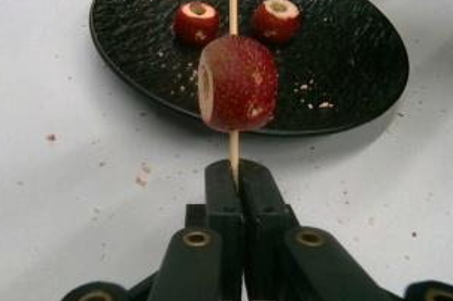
How wide does the hand have to open to take the cored red fruit at [237, 82]? Reply in plain English.
The real width of the cored red fruit at [237, 82] is roughly 2.1 cm.
Using depth, how far is the cored red fruit at [237, 82] from the black plate at [341, 64]? Reply in plain English.
The distance from the cored red fruit at [237, 82] to the black plate at [341, 64] is 16.7 cm.
